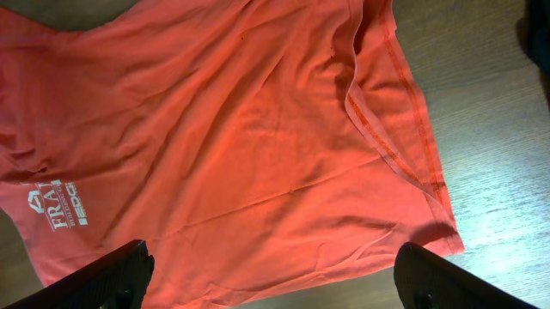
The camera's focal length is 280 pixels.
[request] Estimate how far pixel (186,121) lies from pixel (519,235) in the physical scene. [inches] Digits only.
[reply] 17.3
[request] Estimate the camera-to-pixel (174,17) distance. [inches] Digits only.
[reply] 13.3
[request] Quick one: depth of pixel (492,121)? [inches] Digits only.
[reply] 12.3
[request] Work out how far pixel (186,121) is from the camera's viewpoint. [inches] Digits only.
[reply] 14.5
